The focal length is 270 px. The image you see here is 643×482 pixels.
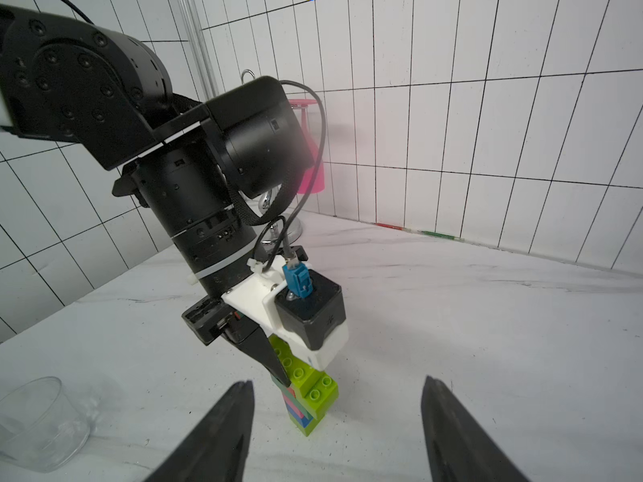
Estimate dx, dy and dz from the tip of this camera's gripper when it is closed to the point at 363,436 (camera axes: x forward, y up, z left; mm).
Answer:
(212, -158, -42)

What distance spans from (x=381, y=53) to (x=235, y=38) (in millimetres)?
403

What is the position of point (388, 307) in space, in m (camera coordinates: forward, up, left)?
(0.456, -0.107, -0.115)

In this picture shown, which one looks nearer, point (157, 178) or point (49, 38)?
point (49, 38)

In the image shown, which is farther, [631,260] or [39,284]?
[39,284]

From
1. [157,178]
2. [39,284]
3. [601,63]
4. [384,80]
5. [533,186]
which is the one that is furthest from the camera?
[39,284]

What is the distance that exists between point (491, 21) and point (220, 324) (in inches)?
21.85

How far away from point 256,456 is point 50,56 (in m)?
0.361

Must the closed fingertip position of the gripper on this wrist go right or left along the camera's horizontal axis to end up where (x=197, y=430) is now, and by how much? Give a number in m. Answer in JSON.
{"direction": "left", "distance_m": 0.039}

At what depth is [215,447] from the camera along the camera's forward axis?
0.234 feet

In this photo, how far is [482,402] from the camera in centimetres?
31.6

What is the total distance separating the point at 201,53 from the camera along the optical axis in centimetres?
76.7

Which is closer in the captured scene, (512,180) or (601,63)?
(601,63)

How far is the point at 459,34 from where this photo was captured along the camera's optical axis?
0.442m

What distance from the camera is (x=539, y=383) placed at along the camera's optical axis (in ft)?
1.051

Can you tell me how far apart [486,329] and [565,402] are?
0.114 m

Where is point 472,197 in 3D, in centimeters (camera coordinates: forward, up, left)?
(55.1, 8.6, -32.1)

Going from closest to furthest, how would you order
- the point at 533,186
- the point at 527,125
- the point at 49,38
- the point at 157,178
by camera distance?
the point at 49,38
the point at 157,178
the point at 527,125
the point at 533,186

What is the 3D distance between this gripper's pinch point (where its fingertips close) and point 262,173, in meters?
0.144

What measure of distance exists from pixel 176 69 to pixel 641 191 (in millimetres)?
1018

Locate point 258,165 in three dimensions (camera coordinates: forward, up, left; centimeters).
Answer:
(18.8, 4.8, 4.3)

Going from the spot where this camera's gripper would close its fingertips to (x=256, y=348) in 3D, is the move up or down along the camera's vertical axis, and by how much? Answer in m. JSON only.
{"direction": "down", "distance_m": 0.031}

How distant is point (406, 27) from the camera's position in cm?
48.1

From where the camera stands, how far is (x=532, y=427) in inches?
11.24

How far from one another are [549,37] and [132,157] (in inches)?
21.95

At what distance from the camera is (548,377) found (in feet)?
1.065

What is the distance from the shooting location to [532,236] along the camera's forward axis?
0.522 meters
